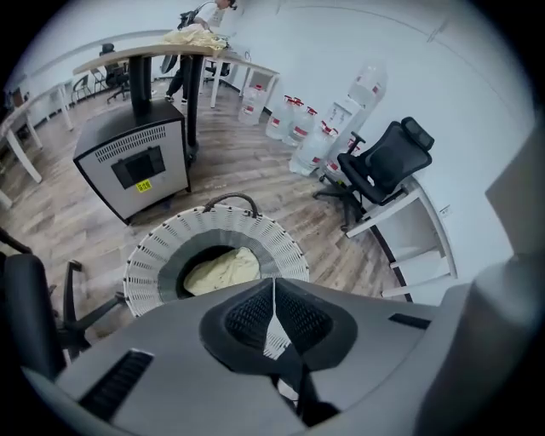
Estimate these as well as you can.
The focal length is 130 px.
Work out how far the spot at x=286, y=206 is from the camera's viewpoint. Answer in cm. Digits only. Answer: 106.5
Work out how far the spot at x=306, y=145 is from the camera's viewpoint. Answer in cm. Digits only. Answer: 119.0
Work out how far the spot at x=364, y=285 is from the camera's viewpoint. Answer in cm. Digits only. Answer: 91.6
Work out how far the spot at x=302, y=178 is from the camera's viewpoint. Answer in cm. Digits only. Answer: 137.4
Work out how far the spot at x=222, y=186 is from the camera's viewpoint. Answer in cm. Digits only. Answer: 94.4
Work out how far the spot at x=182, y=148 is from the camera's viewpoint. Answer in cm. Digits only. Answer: 49.5
